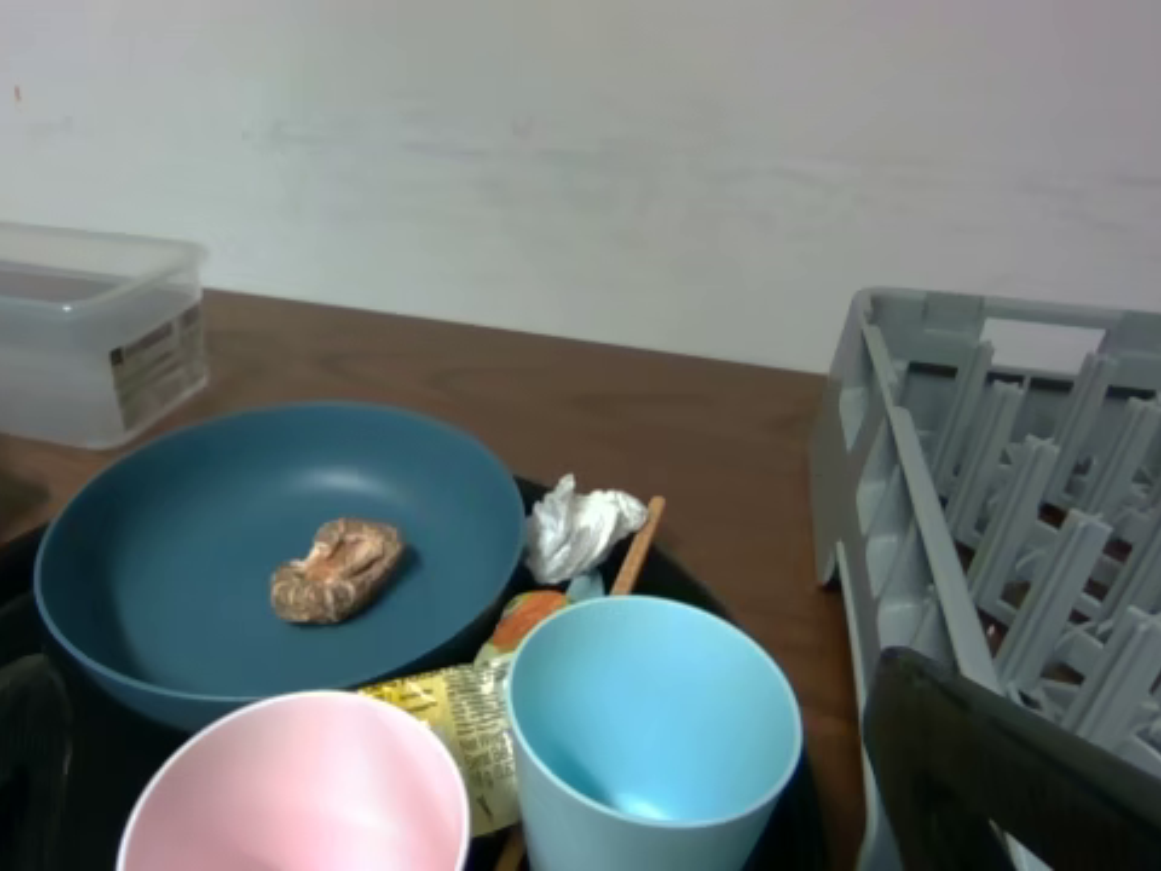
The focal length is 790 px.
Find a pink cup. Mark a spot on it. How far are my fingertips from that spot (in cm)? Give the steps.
Where the fingertips would meet: pixel (465, 720), depth ≈ 9.5 cm
Pink cup: pixel (315, 785), depth ≈ 21.2 cm
Ahead = object depth - fingertip depth = 21.2 - 9.5 = 11.7 cm
Right of the fingertips ≈ -4.1 cm
Down from the fingertips ≈ 6.1 cm
Straight-line distance = √(ahead² + right² + down²) = √(11.7² + (-4.1)² + 6.1²) = 13.8 cm
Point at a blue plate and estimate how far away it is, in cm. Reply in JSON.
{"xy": [170, 540], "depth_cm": 37.9}
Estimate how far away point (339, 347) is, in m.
0.625
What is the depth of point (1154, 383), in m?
0.404
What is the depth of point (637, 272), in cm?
59.5
